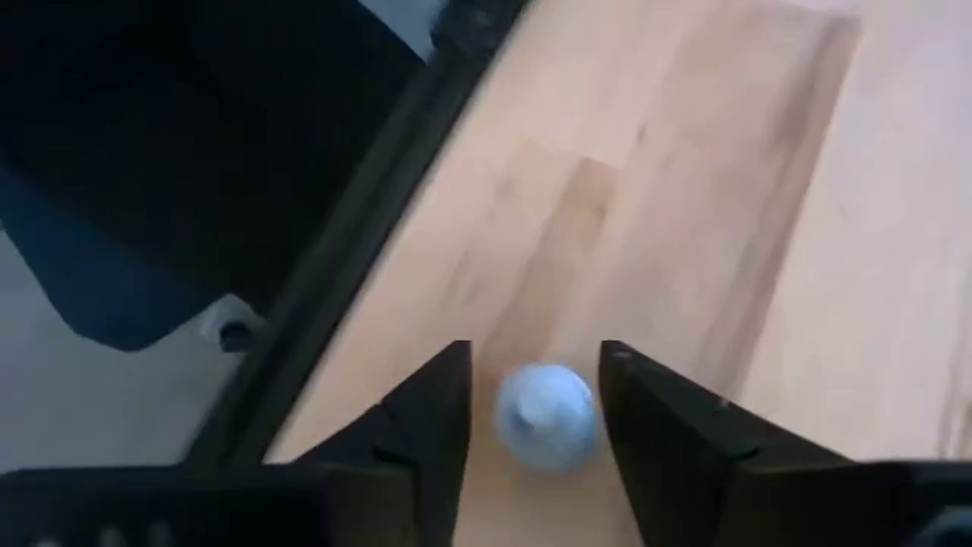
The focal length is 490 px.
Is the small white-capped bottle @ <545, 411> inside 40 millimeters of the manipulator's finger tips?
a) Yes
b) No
a
